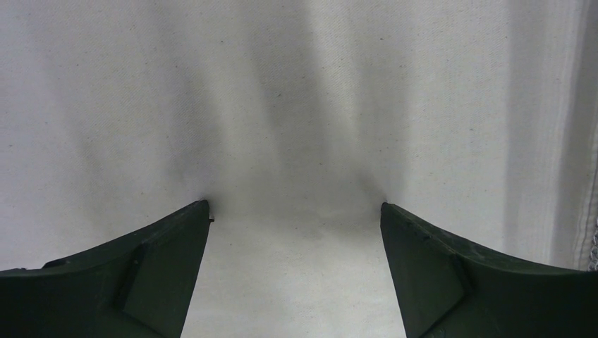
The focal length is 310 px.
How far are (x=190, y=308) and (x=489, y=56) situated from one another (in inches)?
7.76

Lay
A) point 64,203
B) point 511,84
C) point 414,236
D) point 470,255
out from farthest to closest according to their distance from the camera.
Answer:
point 64,203, point 511,84, point 414,236, point 470,255

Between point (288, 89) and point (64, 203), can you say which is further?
point (64, 203)

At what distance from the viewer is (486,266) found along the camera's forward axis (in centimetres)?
6.8

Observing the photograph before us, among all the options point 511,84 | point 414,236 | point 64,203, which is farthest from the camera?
point 64,203

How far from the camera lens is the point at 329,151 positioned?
0.137 meters

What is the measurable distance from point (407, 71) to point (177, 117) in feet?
0.321

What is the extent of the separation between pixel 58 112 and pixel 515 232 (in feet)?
0.734

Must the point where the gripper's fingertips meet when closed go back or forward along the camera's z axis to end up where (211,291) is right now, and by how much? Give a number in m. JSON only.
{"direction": "forward", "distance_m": 0.022}

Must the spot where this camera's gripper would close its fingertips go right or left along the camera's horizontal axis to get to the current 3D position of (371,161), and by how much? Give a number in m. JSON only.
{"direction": "right", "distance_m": 0.036}

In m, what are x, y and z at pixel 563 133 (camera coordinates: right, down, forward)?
(0.118, -0.017, 0.134)

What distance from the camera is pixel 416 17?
115 mm

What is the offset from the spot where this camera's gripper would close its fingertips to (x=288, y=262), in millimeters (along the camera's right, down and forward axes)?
(-3, 31, 14)

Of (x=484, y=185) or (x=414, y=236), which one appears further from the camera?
(x=484, y=185)

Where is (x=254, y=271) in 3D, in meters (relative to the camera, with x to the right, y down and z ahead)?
(-0.024, 0.055, 0.166)

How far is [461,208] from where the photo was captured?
0.493 feet

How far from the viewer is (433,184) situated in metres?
0.145

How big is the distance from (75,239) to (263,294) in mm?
103

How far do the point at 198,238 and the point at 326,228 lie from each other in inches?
2.44

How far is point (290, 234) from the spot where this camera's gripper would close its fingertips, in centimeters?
1.6

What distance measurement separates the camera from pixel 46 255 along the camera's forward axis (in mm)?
160

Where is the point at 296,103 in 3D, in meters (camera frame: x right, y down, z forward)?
(-0.001, -0.028, 0.128)

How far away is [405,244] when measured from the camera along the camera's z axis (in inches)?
4.48

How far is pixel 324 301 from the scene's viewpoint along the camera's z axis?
17.6cm

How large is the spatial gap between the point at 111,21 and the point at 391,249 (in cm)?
14.5

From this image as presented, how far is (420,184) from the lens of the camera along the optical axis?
5.69 inches

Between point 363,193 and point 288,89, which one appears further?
point 363,193
